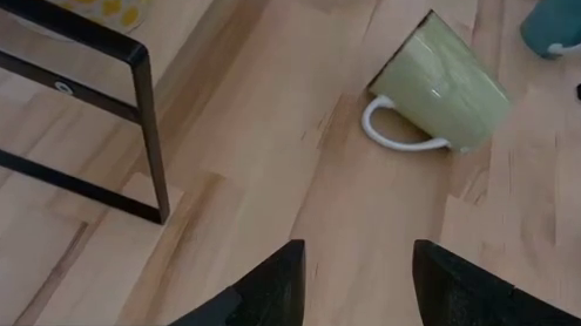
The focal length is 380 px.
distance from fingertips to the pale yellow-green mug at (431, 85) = 28.1cm.
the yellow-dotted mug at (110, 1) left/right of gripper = Left.
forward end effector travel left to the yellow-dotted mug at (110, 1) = 9.2cm.
